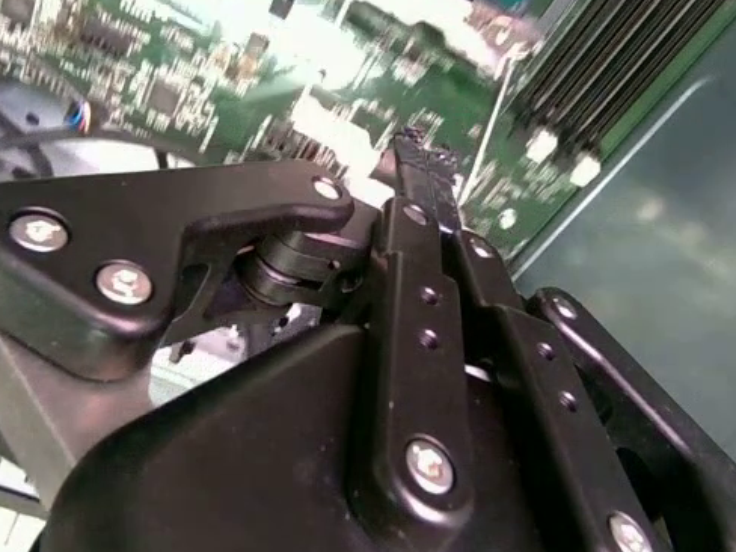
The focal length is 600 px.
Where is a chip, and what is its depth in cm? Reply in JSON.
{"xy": [18, 6], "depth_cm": 21.3}
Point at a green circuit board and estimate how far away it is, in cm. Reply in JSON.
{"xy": [205, 77], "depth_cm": 22.6}
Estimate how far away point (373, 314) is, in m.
0.089
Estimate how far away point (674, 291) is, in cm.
18.0
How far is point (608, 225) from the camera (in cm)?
22.4
